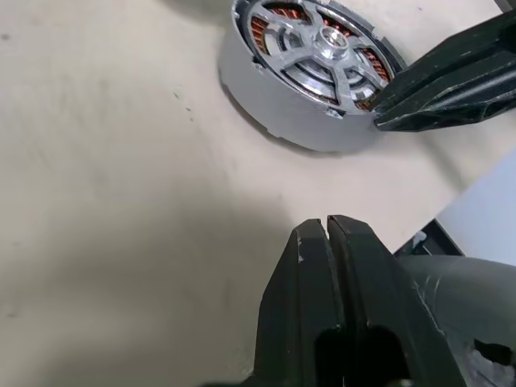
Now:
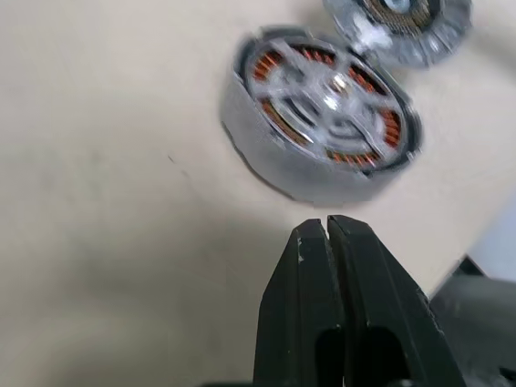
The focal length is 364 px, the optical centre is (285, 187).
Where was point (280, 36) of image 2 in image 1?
moved
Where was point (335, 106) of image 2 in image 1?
moved
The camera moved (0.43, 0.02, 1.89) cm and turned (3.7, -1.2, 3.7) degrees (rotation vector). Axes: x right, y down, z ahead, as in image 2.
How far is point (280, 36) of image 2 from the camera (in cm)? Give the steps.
Match in image 1: it moved, so can't triangulate
Depth ~ 15.3 cm
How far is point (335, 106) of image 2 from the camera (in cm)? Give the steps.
Match in image 1: it moved, so can't triangulate
Depth ~ 15.0 cm
